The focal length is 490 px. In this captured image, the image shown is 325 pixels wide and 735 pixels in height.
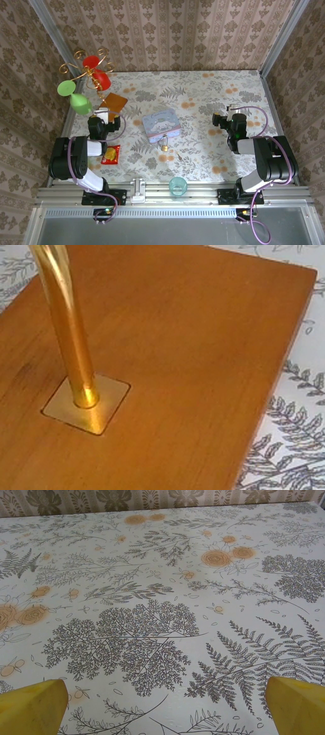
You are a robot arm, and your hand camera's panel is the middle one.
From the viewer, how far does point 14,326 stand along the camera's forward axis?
209mm

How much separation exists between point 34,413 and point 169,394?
0.166 ft

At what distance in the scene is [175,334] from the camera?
0.675 feet

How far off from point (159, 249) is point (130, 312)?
4.6cm

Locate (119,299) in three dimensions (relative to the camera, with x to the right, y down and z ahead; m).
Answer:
(-0.020, -0.030, 0.220)

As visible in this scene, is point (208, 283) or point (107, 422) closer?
point (107, 422)

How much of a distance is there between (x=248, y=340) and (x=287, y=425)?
0.037m

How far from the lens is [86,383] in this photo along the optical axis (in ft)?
0.563

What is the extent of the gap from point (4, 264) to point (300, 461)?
0.187m

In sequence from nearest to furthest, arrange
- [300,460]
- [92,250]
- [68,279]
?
[68,279]
[300,460]
[92,250]

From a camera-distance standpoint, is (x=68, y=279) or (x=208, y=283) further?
(x=208, y=283)

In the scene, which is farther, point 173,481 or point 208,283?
point 208,283

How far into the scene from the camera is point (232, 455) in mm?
168

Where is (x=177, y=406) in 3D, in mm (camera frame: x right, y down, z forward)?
(5, 14, 181)

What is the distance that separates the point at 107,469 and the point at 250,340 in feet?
0.263

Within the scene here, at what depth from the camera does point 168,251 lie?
24.1 cm

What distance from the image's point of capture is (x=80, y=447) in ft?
0.554

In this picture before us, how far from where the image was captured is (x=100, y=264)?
0.237m

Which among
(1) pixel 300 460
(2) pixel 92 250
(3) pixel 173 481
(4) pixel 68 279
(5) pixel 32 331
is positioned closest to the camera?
(4) pixel 68 279

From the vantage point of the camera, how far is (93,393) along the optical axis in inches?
6.96

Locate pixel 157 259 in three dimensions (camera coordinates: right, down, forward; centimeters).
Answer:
(-0.3, -5.1, 23.7)

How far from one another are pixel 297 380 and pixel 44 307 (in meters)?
0.113

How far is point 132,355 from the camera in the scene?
19.8 cm
